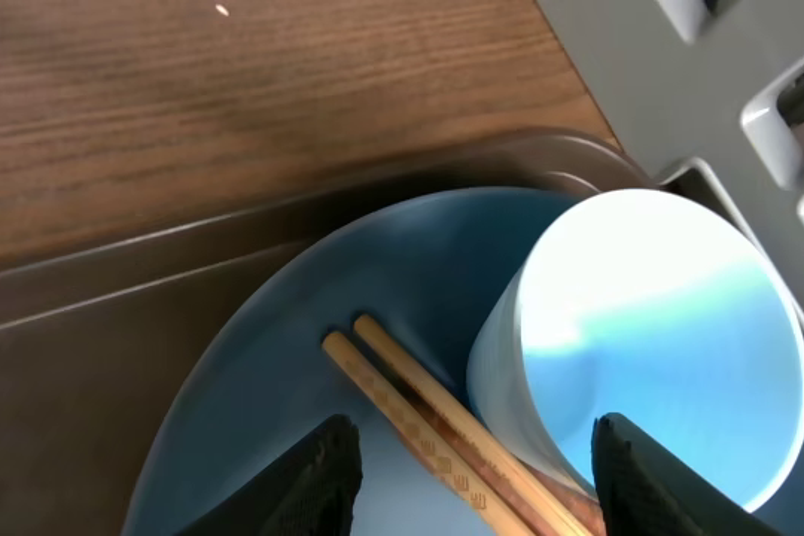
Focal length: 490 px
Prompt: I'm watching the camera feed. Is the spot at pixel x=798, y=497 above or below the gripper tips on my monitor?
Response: Below

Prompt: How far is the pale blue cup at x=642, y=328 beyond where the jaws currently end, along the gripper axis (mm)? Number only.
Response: 62

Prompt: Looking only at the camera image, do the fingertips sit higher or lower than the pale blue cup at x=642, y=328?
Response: Lower

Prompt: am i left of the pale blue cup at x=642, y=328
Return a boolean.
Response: True

